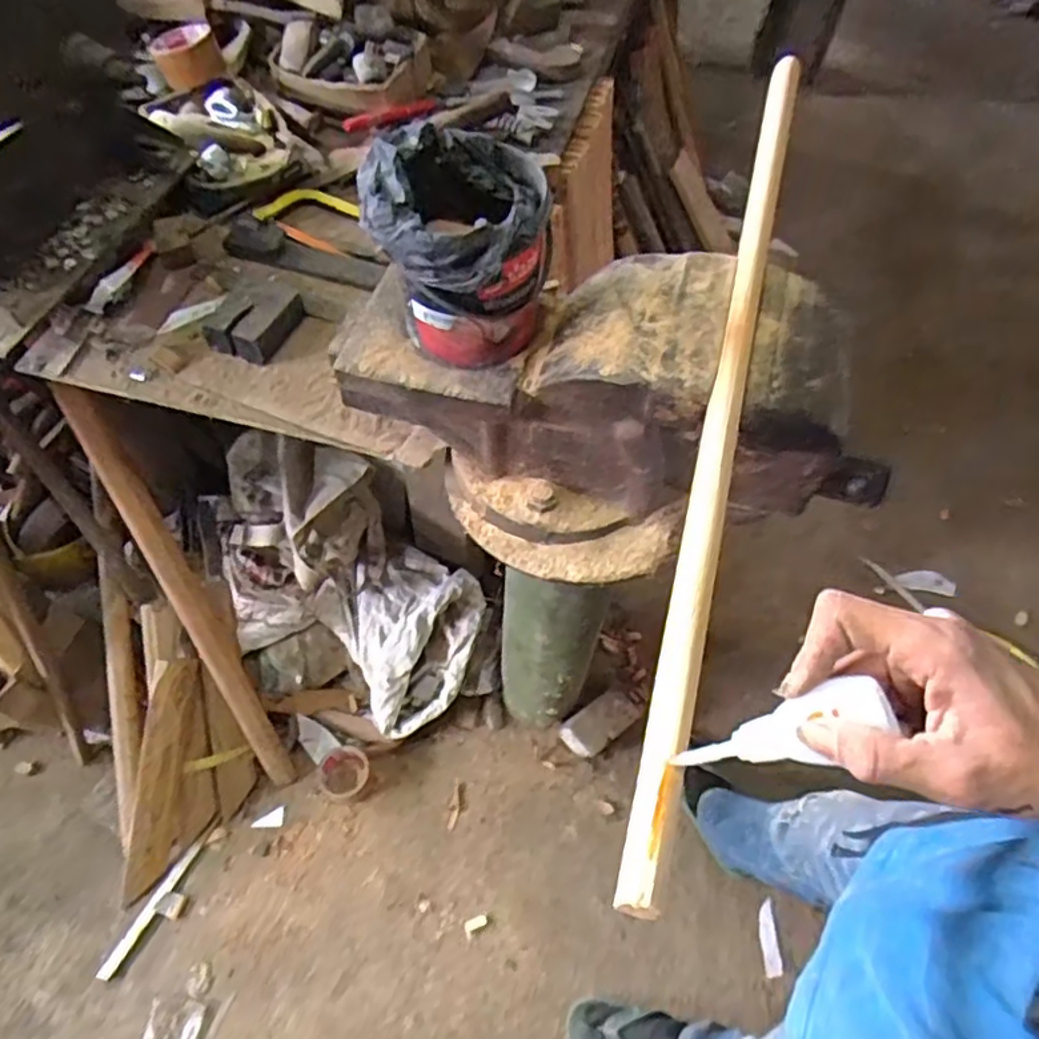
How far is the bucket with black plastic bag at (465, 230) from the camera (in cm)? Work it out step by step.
Edges: (456, 128), (456, 368)
Physical size ≈ 18.1 cm
Size in pixels = 368 − 128 = 240 px
Focal length ≈ 740 px
Distance from the camera = focal length × physical size / size in pixels = 740 × 18.1 / 240 = 55.8 cm
